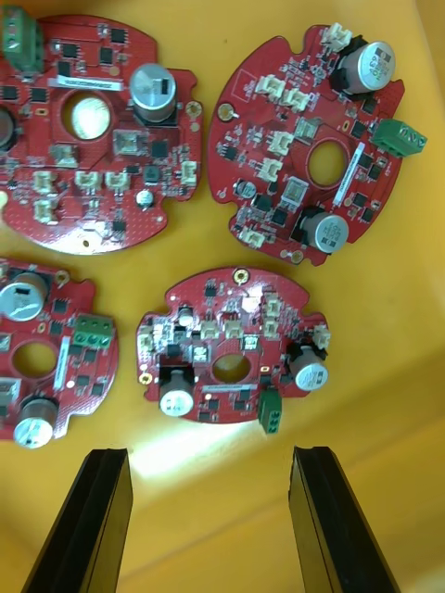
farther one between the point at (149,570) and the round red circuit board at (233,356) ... point at (149,570)
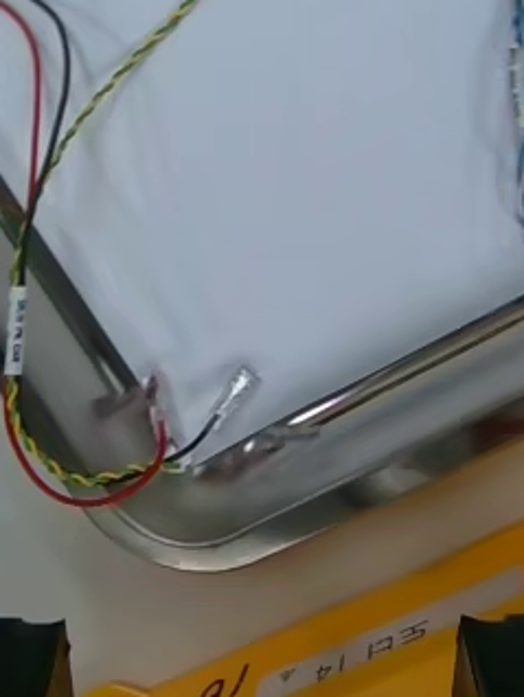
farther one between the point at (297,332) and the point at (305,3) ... point at (297,332)
